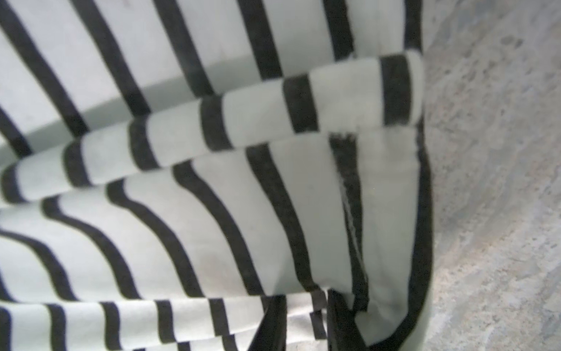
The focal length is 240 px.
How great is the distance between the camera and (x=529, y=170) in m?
0.069

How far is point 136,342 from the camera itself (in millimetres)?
109

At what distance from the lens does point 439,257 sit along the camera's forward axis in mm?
86

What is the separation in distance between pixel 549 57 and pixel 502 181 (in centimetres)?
3.5

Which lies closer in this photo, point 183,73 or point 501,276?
point 183,73

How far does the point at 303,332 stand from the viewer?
100 millimetres

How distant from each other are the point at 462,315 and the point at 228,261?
0.333 ft

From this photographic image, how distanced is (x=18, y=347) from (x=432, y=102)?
0.168m

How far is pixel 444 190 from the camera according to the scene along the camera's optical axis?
0.074m

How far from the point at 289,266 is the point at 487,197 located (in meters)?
0.070

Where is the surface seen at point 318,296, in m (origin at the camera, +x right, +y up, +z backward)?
(0.015, -0.042, -0.092)

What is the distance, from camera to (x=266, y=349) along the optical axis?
68mm

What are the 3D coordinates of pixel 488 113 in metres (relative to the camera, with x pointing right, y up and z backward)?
(0.059, 0.017, -0.063)

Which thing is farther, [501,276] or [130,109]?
[501,276]

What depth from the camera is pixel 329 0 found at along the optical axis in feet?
0.175

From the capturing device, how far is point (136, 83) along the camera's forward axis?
62 mm

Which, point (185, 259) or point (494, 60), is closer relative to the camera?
point (494, 60)

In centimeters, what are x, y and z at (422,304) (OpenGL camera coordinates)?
(4.9, -4.1, -8.0)

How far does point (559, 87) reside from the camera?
5.8 centimetres

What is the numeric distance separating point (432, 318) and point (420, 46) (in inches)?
4.10

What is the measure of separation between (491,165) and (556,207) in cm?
3.2
